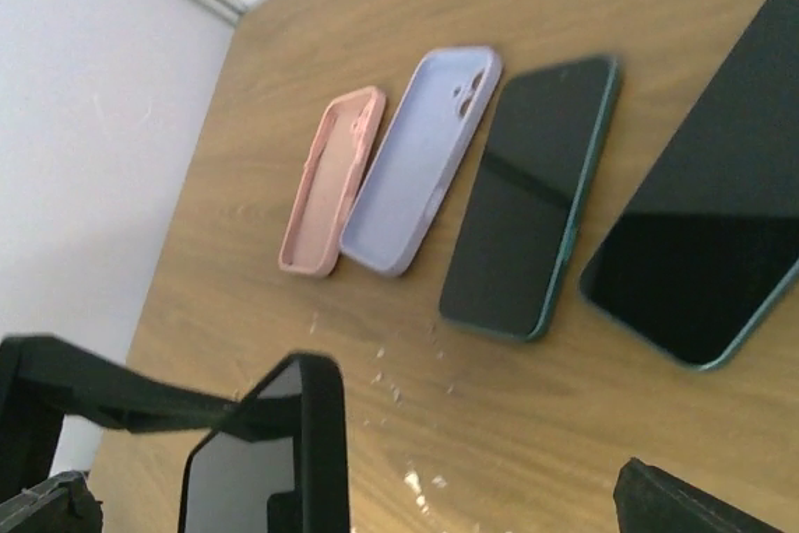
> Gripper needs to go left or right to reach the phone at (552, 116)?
Right.
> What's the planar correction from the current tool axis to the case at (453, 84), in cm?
6.3 cm right / 4.7 cm up.
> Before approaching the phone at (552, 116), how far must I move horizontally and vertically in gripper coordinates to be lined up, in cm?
10.0 cm right / 3.8 cm up.
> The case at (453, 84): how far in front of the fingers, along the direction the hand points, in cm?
About 31.6 cm.
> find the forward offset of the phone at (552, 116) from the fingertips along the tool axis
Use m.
About 0.225 m.
